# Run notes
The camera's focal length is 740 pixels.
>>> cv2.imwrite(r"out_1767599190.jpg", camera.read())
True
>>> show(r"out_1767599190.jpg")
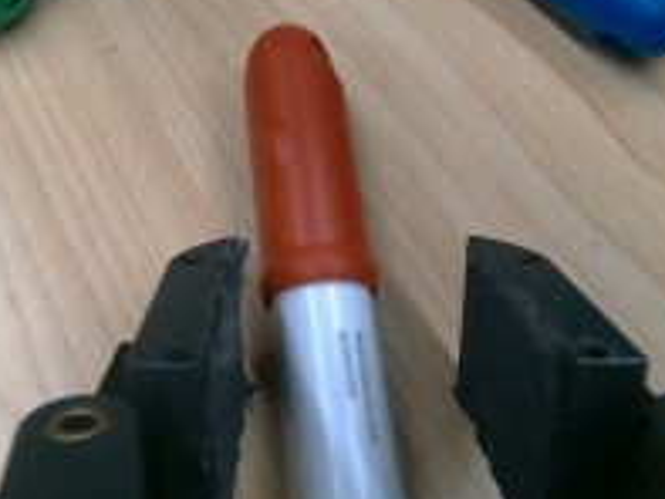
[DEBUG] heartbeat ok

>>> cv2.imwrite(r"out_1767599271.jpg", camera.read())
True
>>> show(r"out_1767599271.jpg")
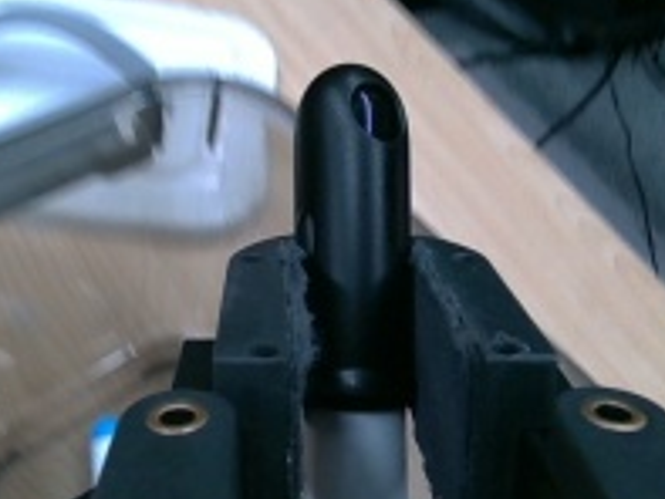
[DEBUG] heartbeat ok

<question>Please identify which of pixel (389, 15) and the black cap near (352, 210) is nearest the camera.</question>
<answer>That would be the black cap near (352, 210).</answer>
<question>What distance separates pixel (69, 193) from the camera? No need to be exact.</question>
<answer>Pixel (69, 193) sits about 229 mm away.</answer>
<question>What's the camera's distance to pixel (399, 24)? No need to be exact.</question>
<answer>It's 504 mm away.</answer>
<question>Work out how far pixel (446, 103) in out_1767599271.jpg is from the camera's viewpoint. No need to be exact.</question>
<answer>Depth: 464 mm.</answer>
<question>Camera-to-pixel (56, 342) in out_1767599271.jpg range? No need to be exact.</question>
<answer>About 306 mm.</answer>
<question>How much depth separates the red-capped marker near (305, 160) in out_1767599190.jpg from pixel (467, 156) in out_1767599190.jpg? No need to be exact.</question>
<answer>Something like 33 mm.</answer>
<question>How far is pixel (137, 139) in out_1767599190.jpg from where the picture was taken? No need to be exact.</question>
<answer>About 125 mm from the camera.</answer>
